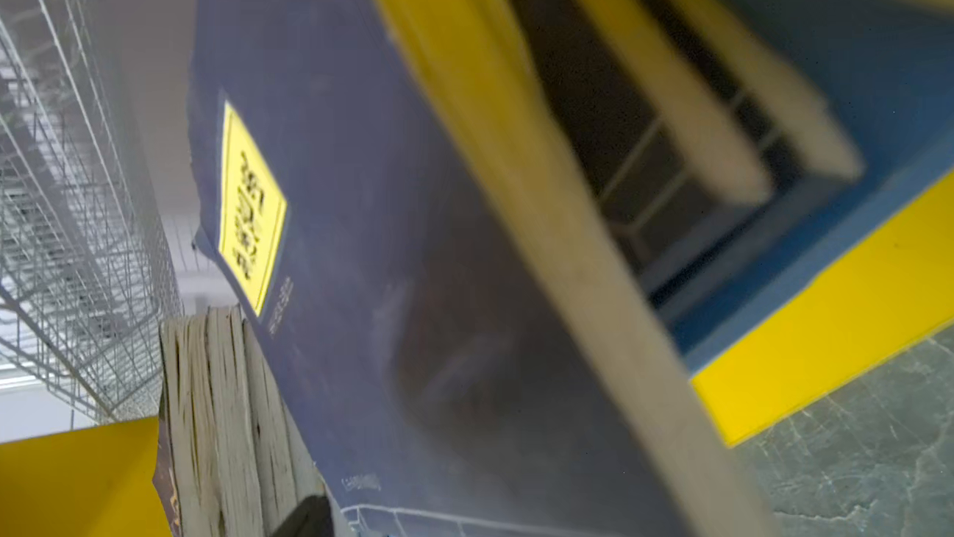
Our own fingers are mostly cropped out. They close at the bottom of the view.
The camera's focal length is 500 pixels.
The gripper's remaining advance to be level with the yellow label is 0.05 m.
Lining my fingers up with the yellow label takes a sideways move of 0.05 m to the left.
Aligning the fingers with the yellow label, as seen in the wrist camera, takes a vertical move of 0.04 m up.
